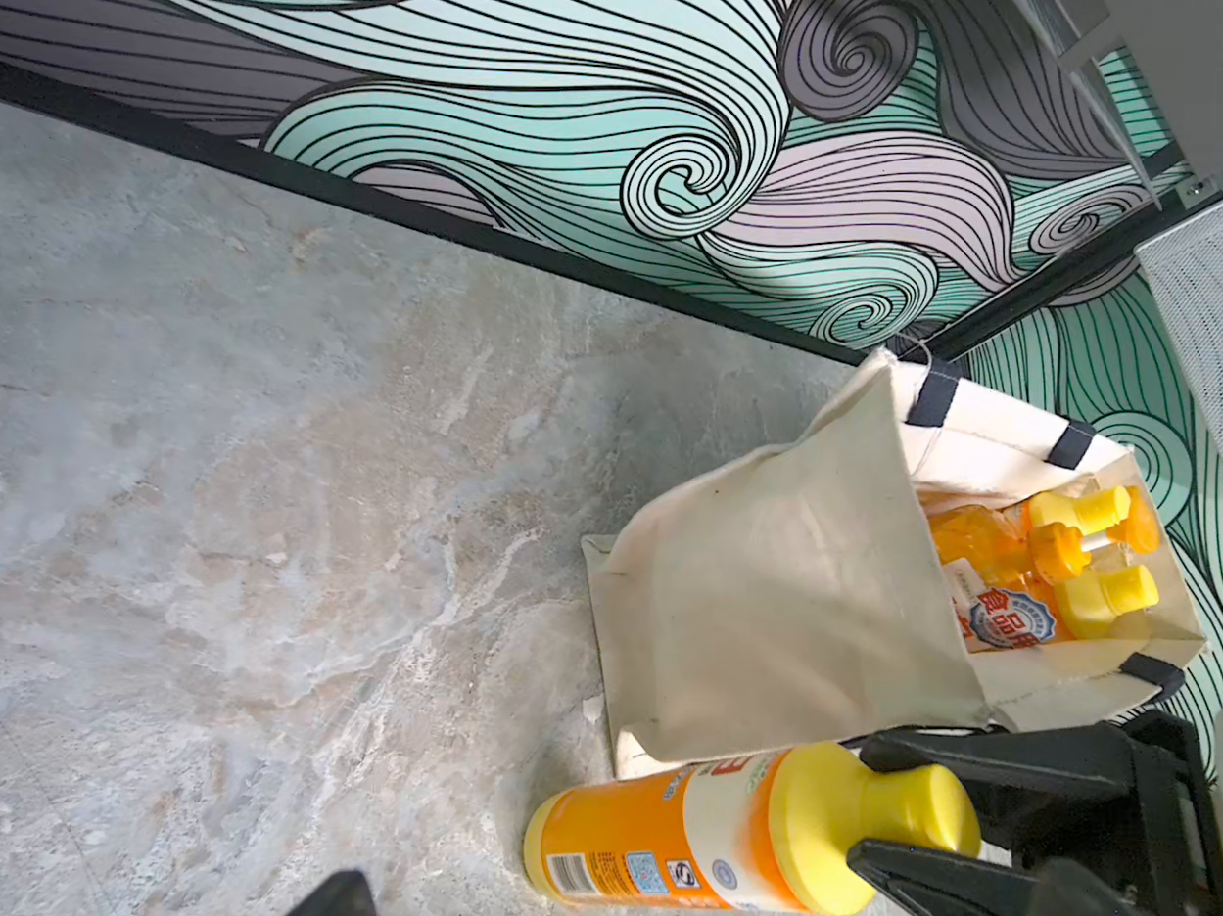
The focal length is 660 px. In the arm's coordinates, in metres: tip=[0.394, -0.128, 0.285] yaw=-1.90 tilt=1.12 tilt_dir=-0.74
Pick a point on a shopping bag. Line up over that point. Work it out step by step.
Shopping bag: at (771, 577)
Where the gripper would land: (289, 900)
Offset right in the picture ≈ 0.144 m
Offset up in the picture ≈ 0.127 m
Picture right, in the arm's axes = (cos(yaw), sin(yaw)) = (cos(-1.90), sin(-1.90)) = (-0.323, -0.946)
Picture up, in the arm's axes = (-sin(yaw), cos(yaw)) = (0.946, -0.323)
Move = offset right × picture right + offset up × picture up = 0.144 × (-0.323, -0.946) + 0.127 × (0.946, -0.323) = (0.074, -0.177) m
New position = tip + move = (0.394, -0.128) + (0.074, -0.177) = (0.468, -0.305) m
Distance to move = √(0.074² + (-0.177)²) = 0.192 m
Already lined up (within 0.02 m)? 0.192 ≥ 0.02, so no
